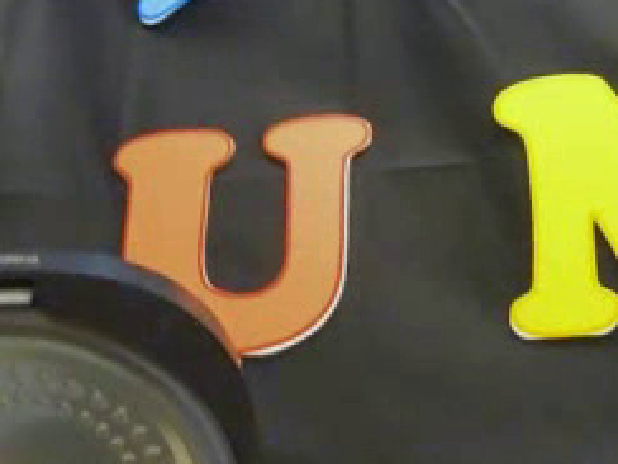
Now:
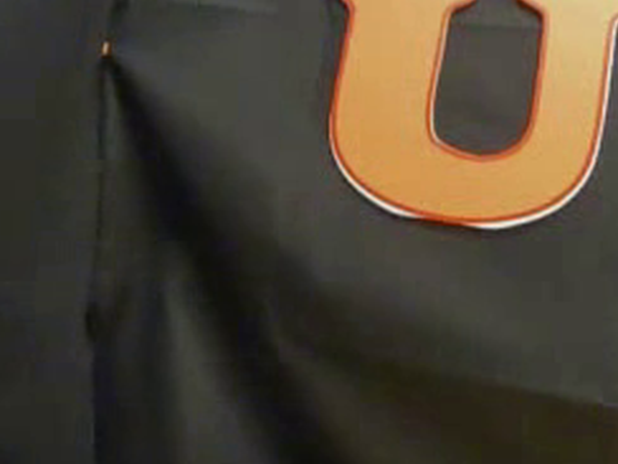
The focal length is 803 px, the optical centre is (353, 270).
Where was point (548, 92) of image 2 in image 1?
[297, 229]
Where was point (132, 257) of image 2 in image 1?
out of view
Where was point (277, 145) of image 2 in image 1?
hidden
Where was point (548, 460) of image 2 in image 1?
out of view
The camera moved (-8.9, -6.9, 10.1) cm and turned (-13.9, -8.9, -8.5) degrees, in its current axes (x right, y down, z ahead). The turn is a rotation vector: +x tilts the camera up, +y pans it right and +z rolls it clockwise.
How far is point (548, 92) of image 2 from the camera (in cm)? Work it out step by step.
In image 1: (297, 229)
Lens distortion: too large to triangulate
Depth by eye ≈ 71.8 cm
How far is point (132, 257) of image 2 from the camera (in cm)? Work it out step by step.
In image 1: out of view, so can't triangulate
Depth by eye ≈ 88.3 cm
